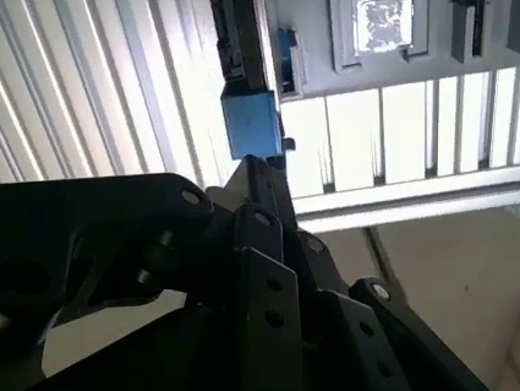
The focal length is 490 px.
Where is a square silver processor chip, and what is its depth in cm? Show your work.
Position in the image: (382, 11)
Opposite edges: (354, 22), (411, 19)
Span in pixels = sqrt((411 - 354)^2 + (22 - 19)^2) = 57 px
True span ≈ 3.5 cm
Depth = focal length * true span / span in pixels = 490 * 3.5 / 57 = 30.1 cm
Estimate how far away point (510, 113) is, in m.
0.343
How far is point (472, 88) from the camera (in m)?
0.334
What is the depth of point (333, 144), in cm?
35.8
